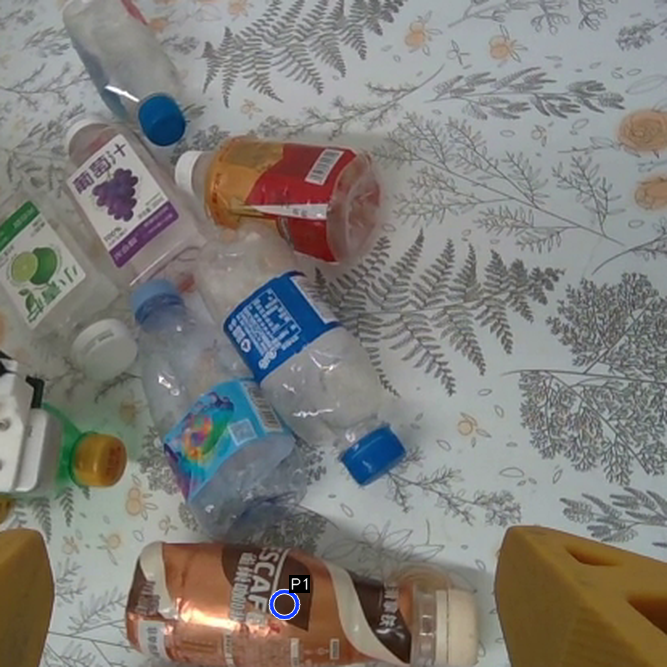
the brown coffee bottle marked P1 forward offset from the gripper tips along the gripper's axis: 0.133 m
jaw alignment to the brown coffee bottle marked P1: Right 0.006 m / down 0.167 m
